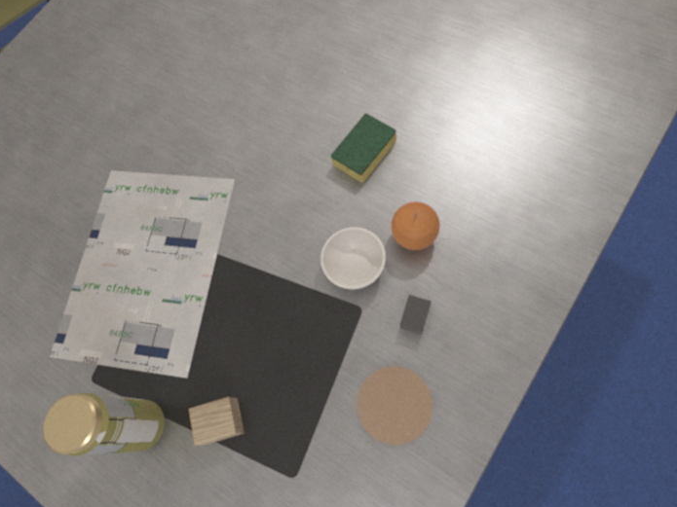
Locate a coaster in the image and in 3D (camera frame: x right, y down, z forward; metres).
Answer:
(394,405), at (0.069, 0.185, 0.600)

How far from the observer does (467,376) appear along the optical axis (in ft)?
1.983

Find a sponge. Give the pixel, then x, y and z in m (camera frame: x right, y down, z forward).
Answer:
[363,147], at (0.036, -0.151, 0.702)

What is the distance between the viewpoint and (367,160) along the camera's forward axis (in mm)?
695

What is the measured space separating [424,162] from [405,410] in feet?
1.132

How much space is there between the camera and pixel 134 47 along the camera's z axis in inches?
34.18

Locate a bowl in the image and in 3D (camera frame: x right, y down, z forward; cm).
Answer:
(353,258), at (2.0, 0.7, 67.3)

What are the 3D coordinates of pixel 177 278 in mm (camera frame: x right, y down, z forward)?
(-230, 36, 702)

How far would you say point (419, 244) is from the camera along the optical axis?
2.067 feet

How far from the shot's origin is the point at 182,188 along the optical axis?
75.3cm

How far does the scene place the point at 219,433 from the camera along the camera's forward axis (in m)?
0.589

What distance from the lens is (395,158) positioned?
72.1 centimetres

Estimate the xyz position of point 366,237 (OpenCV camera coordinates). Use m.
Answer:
(0.038, -0.021, 0.664)

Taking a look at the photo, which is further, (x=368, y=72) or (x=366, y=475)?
(x=368, y=72)

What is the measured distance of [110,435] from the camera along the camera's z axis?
0.518m

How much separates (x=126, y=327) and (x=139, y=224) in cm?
15.8

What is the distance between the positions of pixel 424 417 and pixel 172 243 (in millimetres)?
427

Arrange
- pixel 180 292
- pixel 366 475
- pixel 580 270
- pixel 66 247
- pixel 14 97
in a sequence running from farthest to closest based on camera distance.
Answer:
pixel 14 97
pixel 66 247
pixel 180 292
pixel 580 270
pixel 366 475

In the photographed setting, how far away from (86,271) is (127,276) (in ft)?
0.223

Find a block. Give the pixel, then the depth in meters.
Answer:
[215,420], 0.595 meters

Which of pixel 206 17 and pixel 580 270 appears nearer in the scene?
pixel 580 270
